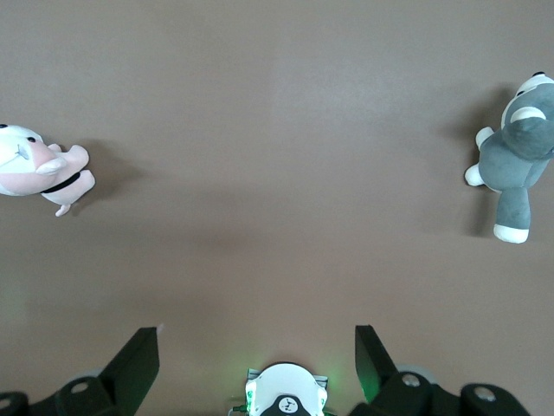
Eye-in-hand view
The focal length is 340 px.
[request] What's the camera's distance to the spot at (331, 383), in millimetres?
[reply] 778 mm
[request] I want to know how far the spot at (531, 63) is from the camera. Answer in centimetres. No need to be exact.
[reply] 61 cm
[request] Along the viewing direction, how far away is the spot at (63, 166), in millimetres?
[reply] 581 mm
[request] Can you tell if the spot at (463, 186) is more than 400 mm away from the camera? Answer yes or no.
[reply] yes
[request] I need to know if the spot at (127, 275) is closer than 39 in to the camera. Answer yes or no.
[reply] yes
